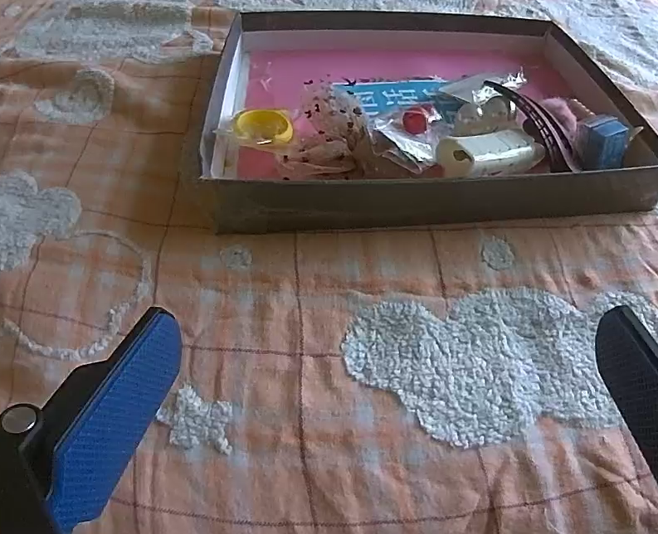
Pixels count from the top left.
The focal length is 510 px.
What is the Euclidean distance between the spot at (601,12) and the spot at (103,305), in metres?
About 0.662 m.
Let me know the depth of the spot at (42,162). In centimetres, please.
About 32.0 cm.
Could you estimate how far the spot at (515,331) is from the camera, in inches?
About 10.1 in.
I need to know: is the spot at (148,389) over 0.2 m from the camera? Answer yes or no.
No.
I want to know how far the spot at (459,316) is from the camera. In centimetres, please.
About 26.1 cm.
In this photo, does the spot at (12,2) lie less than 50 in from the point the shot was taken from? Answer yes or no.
Yes.
